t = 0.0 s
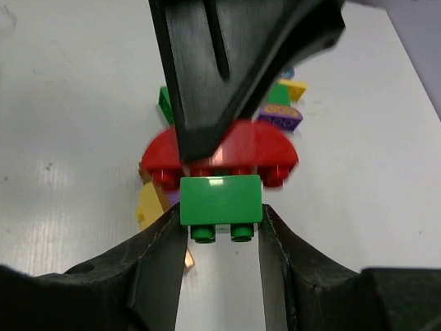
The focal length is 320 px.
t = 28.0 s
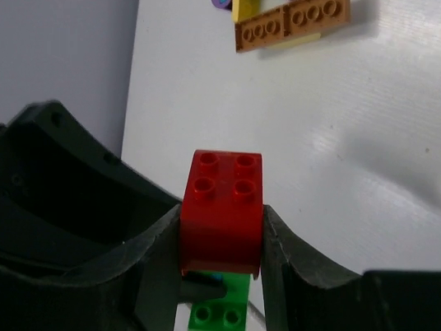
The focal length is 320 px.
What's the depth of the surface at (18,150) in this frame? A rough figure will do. Maybe 6 inches.
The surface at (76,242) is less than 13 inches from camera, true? Yes
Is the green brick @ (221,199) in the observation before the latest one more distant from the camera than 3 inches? Yes
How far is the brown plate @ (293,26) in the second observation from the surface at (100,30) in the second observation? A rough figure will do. My estimate is 16 inches.
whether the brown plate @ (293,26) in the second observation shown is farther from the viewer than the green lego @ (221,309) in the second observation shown Yes
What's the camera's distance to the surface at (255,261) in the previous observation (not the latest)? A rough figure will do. 14 inches from the camera.
